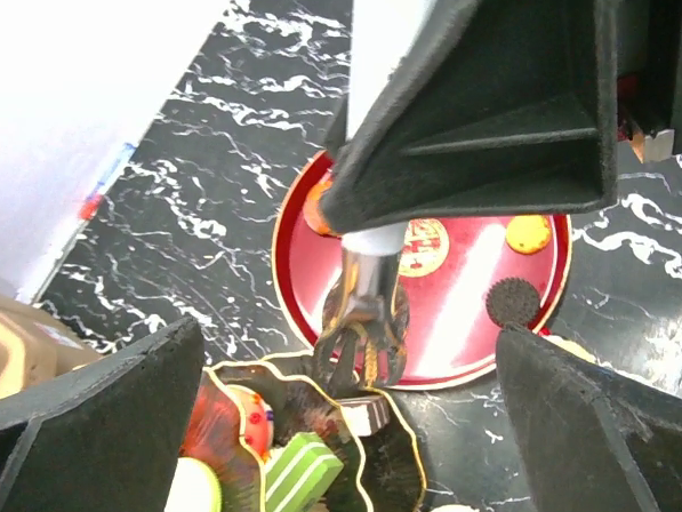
Would the part of the red tray located at (474, 333) survive a crop that discards the right half of the image? No.
Hit the red tray located at (474, 333) from its left side, as seen in the image: would it move toward the picture's middle? No.
